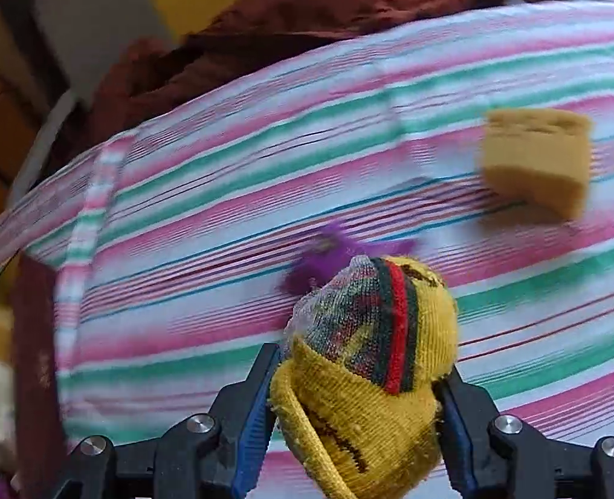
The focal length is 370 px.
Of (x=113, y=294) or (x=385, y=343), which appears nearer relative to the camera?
(x=385, y=343)

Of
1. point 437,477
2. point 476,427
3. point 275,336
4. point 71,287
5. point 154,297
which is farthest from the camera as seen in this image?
point 71,287

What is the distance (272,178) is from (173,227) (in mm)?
92

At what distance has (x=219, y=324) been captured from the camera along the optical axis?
22.7cm

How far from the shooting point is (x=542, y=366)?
0.14 m

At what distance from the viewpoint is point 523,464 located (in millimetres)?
55

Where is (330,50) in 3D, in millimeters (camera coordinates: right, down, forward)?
(19, -203, 342)

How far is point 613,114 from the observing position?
18.0cm

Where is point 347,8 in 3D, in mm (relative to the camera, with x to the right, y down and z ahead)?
(41, -297, 389)

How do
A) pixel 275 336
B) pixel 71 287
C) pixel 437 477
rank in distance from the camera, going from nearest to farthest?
pixel 437 477
pixel 275 336
pixel 71 287

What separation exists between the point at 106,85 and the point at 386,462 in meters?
0.68

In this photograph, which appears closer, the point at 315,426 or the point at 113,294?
the point at 315,426

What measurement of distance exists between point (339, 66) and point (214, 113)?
130mm

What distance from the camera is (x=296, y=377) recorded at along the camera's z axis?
0.09m

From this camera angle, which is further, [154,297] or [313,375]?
[154,297]

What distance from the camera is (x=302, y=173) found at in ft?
0.85

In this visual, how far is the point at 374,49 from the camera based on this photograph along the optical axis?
31.0cm

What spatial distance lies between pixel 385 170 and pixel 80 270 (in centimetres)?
31.8

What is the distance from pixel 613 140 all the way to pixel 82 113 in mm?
1270

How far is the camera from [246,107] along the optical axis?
0.33 metres

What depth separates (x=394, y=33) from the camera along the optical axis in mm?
312

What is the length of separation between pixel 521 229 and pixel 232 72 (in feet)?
1.28

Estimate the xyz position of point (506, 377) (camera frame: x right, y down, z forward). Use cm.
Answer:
(9.2, 6.0, 14.9)
